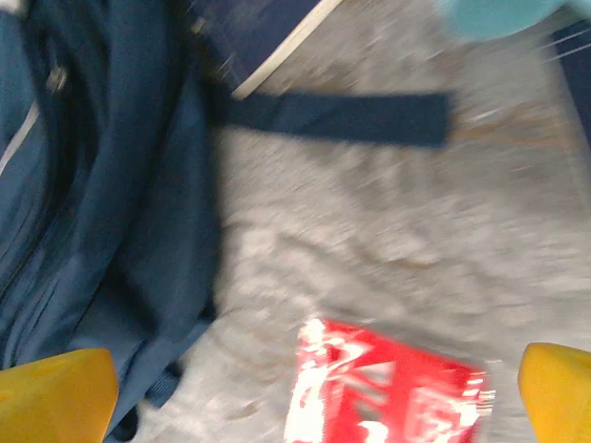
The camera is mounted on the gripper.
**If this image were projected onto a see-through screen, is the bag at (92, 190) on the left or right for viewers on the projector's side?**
left

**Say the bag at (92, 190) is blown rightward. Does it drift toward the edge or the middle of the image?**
the middle

